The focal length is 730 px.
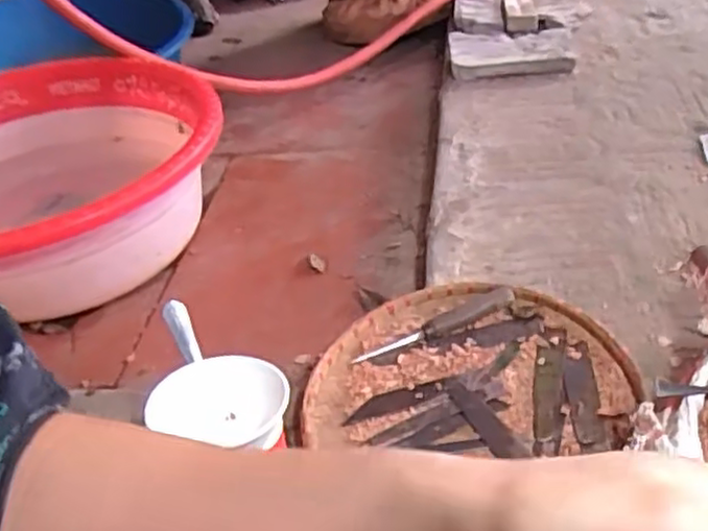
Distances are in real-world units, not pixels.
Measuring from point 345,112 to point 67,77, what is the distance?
1.386 feet

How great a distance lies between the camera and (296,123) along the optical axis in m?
1.26

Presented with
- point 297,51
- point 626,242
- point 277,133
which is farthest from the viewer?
point 297,51

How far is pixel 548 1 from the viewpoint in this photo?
1329mm

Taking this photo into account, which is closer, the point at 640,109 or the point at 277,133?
the point at 640,109

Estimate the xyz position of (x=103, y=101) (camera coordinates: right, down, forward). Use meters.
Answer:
(-0.356, -0.233, 1.137)

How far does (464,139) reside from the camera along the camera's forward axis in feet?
3.36

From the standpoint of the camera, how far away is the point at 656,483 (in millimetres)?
173

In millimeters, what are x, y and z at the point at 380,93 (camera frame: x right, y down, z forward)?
(54, -301, 1324)

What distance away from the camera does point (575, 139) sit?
97.1cm

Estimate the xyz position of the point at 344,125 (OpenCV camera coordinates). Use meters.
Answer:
(-0.010, -0.225, 1.230)

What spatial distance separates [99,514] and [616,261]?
2.065 ft

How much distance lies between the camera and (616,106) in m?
1.01

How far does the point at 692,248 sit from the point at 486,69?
1.726 ft

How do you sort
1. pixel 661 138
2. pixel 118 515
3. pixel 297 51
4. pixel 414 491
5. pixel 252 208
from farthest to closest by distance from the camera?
pixel 297 51
pixel 252 208
pixel 661 138
pixel 118 515
pixel 414 491

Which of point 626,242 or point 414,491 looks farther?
point 626,242

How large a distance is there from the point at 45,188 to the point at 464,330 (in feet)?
2.27

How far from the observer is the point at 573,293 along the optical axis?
29.64 inches

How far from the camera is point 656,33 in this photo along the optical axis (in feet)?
3.92

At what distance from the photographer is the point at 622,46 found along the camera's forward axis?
3.870ft

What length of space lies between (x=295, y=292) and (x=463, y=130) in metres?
0.35

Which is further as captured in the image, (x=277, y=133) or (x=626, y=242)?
(x=277, y=133)

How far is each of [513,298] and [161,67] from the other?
658mm
